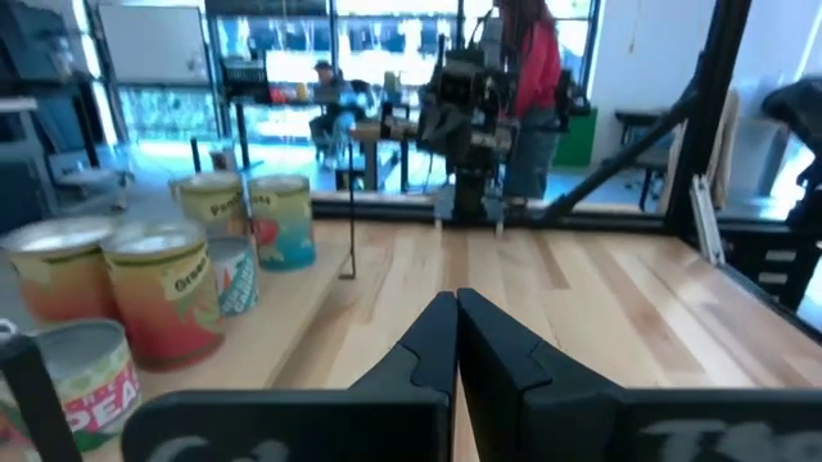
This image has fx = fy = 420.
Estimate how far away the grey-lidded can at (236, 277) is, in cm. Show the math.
Real span ≈ 7.6 cm
Edges: (228, 237), (243, 311)
Span in the image = sqrt((243 - 228)^2 + (311 - 237)^2) = 76 px
Depth = focal length * real span / span in the image = 420 * 7.6 / 76 = 42.0 cm
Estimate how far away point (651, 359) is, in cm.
41.1
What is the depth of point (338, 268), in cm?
49.5
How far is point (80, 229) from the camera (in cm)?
33.0
